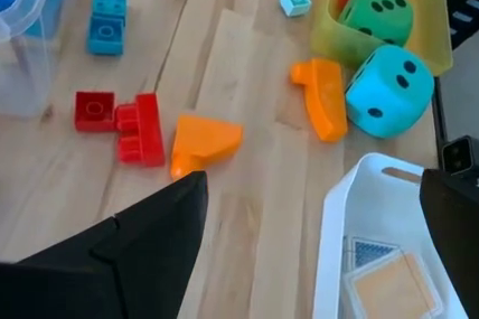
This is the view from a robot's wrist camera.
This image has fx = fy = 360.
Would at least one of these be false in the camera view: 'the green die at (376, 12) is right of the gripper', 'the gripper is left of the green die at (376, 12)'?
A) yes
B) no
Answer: B
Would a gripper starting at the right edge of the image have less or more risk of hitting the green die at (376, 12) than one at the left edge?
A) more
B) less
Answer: A
